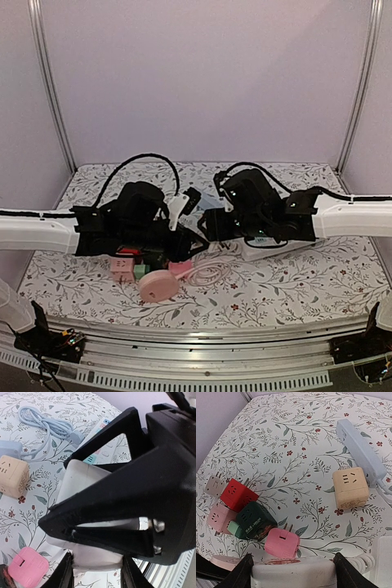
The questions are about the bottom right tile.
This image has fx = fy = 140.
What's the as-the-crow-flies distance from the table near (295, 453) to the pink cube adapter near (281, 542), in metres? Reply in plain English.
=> Straight-line distance, the table near (295, 453) to the pink cube adapter near (281, 542): 0.221 m.
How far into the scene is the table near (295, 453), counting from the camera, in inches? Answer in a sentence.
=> The z-distance from the camera to the table near (295, 453) is 13.9 in.
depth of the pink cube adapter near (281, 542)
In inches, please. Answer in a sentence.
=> The pink cube adapter near (281, 542) has a depth from the camera of 10.1 in.
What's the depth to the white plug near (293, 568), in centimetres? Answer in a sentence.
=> The range from the camera to the white plug near (293, 568) is 7.4 cm.
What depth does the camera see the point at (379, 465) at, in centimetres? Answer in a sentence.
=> The range from the camera to the point at (379, 465) is 22.5 cm.
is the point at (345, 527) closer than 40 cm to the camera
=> Yes.
